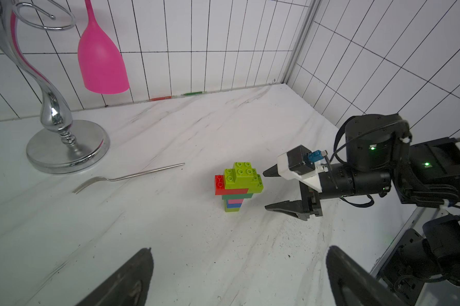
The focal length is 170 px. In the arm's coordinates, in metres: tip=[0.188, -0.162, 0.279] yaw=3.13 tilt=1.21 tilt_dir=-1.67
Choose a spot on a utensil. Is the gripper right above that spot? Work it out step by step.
Utensil: at (101, 63)
Spot straight below the gripper: (198, 299)
Gap right in the image ≈ -0.250 m
Gap up in the image ≈ 0.329 m
Image right, in the arm's axes = (cos(yaw), sin(yaw)) = (cos(3.13), sin(3.13)) = (-1.000, 0.012)
Image up, in the arm's axes = (-sin(yaw), cos(yaw)) = (-0.012, -1.000)
Move = gap right × image right + gap up × image up = -0.250 × (-1.000, 0.012) + 0.329 × (-0.012, -1.000) = (0.246, -0.332) m
Target = tip + move = (0.188, -0.162) + (0.246, -0.332) = (0.434, -0.494) m
Length of the move = √(0.246² + (-0.332)²) = 0.413 m
Lined up (within 0.02 m)? 0.413 ≥ 0.02, so no
